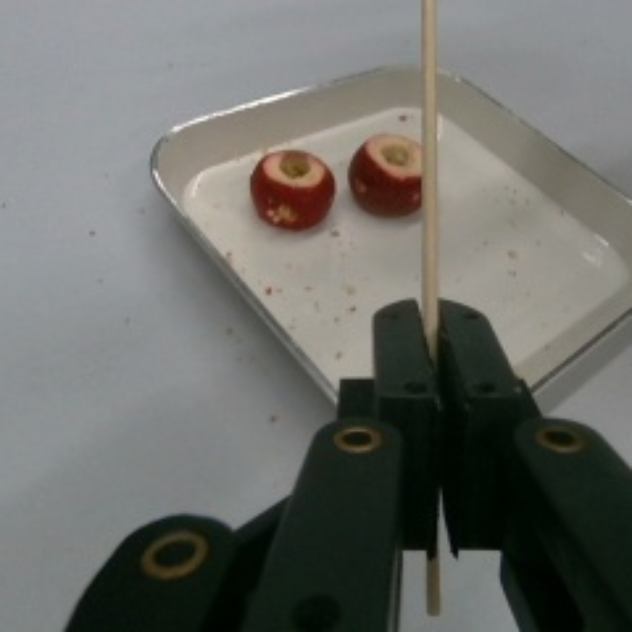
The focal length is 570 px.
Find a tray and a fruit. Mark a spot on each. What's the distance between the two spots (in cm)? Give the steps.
Tray: at (556, 256), depth ≈ 21.9 cm
Fruit: at (290, 177), depth ≈ 20.5 cm
Offset across the image ≈ 10.3 cm
Depth offset = 21.9 - 20.5 = 1.4 cm
Total distance = √(offset across the image² + depth offset²) = √(10.3² + 1.4²) = 10.4 cm
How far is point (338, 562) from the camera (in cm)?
5.2
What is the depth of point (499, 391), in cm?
7.5
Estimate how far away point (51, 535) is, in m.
0.132
